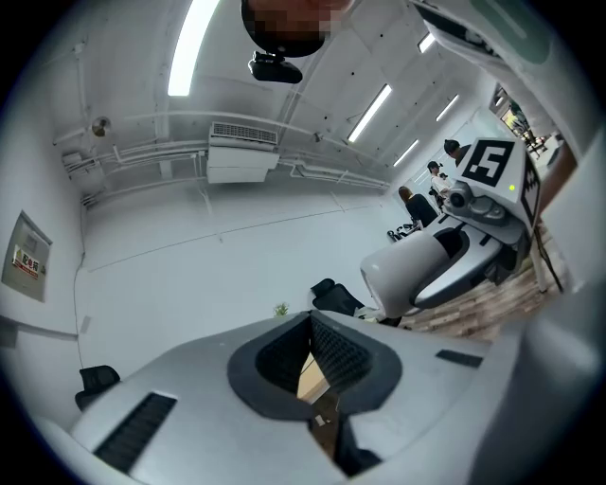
Prompt: What is the true 3D distance from the surface at (374, 132) to the cup located at (408, 272)? Answer in a sentence.
Response: They're about 381 cm apart.

Prompt: What's the distance to the cup located at (408, 272) from the camera position? Tell me briefly.
Response: 13 cm from the camera.

Prompt: Tell me: the surface at (332, 110) or the surface at (374, 132), which is nearer the camera? Answer in a sentence.
Response: The closer one is the surface at (332, 110).

Prompt: How much is the distance from the surface at (332, 110) to the surface at (193, 320)? Tell me briefly.
Response: About 352 cm apart.

Prompt: What is the depth value of the surface at (368, 270)? Tell me briefly.
Response: 15 cm from the camera.

Prompt: What's the camera depth reading for the surface at (193, 320)? Tell me briefly.
Response: Somewhere near 106 cm.

Prompt: Find the distance between the surface at (284, 223) and the camera. Tell me briefly.
Response: Maybe 219 cm.

Prompt: Could you figure out which of the surface at (287, 212) and the surface at (273, 236) is farther away? Answer in a sentence.
Response: The surface at (287, 212) is more distant.

